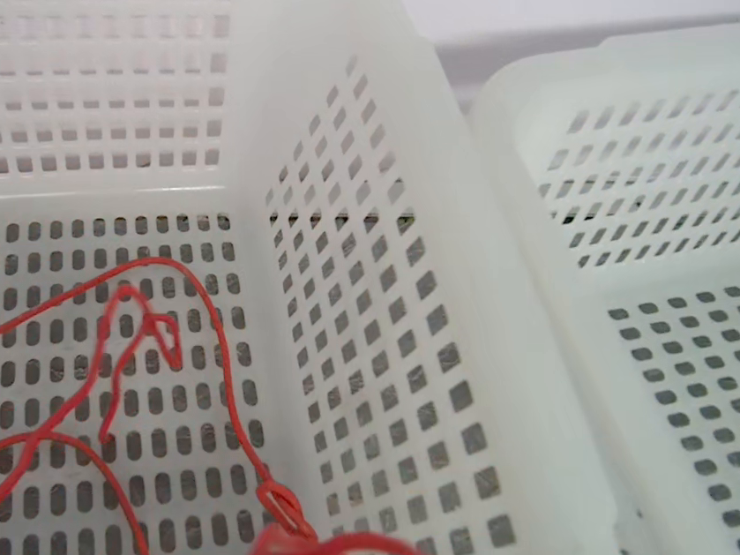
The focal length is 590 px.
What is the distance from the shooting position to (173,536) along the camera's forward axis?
0.20 metres

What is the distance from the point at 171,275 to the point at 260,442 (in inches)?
3.05

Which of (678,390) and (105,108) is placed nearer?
(105,108)

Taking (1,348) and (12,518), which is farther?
(1,348)

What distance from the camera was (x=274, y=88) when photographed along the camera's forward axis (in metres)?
0.24

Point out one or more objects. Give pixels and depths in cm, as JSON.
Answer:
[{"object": "back basket", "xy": [397, 63], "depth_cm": 19.7}]

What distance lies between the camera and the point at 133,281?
0.784 feet

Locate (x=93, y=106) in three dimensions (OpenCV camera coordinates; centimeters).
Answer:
(-11.4, -6.7, 22.9)

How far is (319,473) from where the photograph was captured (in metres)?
0.21

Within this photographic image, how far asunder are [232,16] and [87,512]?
0.18 m

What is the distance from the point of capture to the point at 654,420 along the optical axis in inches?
6.15

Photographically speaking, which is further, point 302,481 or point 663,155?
point 663,155

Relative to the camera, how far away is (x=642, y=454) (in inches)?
5.93

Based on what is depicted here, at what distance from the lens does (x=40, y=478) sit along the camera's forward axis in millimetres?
189

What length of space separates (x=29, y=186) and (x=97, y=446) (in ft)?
0.38

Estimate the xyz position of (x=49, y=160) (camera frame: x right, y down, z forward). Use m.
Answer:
(-0.140, -0.050, 0.238)

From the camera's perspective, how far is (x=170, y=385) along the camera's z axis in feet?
0.73

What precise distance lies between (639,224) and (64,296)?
245mm
